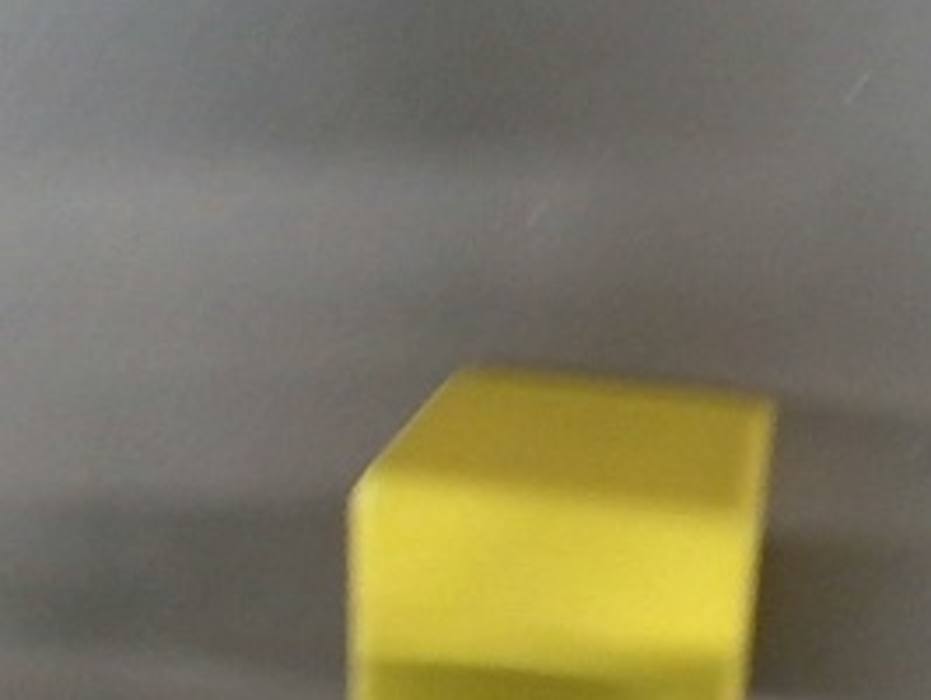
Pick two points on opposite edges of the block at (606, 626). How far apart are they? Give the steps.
Physical size ≈ 5.2 cm
Endpoints: (349, 601), (749, 641)
Apparent size = √((749 − 349)² + (641 − 601)²) = 402 px
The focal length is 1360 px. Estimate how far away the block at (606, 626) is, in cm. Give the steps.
Depth = focal length × physical size ÷ apparent size = 1360 × 5.2 ÷ 402 = 17.6 cm
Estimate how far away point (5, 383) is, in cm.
23.9
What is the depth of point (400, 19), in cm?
20.5
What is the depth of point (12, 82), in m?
0.224
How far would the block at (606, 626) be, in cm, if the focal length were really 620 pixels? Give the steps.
Depth = focal length × physical size ÷ apparent size = 620 × 5.2 ÷ 402 = 8.0 cm
